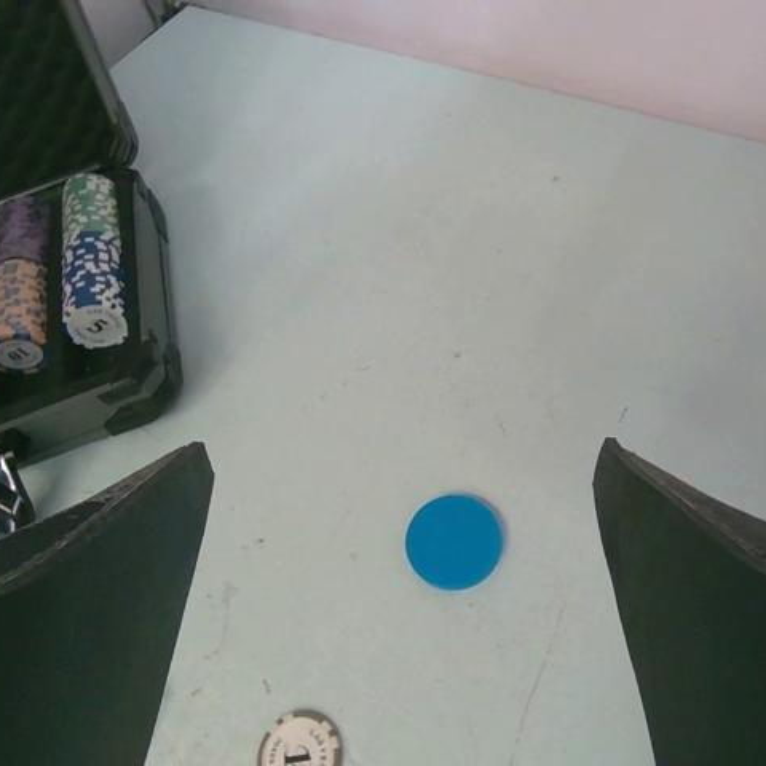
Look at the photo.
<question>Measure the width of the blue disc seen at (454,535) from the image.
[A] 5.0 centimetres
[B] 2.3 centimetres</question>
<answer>[A]</answer>
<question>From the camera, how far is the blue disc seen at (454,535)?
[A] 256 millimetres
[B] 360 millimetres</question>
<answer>[B]</answer>
